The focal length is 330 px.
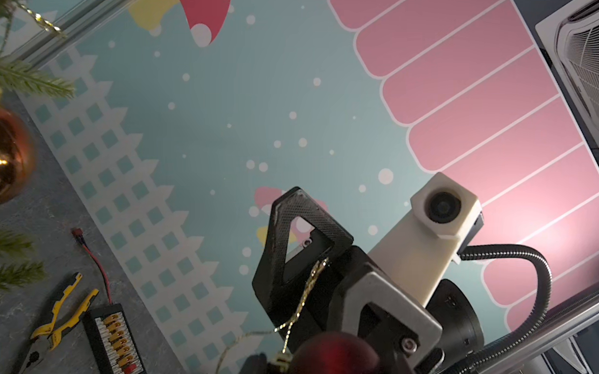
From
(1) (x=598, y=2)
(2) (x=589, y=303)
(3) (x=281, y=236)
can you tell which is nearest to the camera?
(3) (x=281, y=236)

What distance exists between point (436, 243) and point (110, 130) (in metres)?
0.70

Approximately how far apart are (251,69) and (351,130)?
228 mm

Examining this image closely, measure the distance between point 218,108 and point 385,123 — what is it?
33.5 cm

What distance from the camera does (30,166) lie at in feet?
0.48

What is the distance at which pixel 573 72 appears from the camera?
1.12 metres

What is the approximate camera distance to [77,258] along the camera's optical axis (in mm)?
585

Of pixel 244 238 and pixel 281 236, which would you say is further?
pixel 244 238

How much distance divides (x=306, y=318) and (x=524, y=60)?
65.7 cm

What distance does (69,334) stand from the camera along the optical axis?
0.50m

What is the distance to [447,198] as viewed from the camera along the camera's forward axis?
0.661ft

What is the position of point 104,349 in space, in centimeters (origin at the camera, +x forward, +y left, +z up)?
(52.8, 30.9, -24.3)

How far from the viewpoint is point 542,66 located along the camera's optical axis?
597mm

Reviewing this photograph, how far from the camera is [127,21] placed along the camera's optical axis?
667 millimetres

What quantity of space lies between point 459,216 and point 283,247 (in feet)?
0.36

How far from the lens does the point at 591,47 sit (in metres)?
1.05

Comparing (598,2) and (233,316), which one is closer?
(233,316)

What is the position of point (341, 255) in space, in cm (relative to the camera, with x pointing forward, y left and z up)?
(18.4, -2.5, -3.7)

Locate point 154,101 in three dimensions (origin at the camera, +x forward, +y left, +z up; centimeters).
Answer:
(68.1, 29.4, 16.3)

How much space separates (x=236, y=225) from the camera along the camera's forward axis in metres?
0.70

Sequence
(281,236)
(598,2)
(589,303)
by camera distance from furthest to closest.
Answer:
1. (598,2)
2. (589,303)
3. (281,236)

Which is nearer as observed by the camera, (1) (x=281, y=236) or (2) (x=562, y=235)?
(1) (x=281, y=236)

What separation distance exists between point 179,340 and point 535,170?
816mm
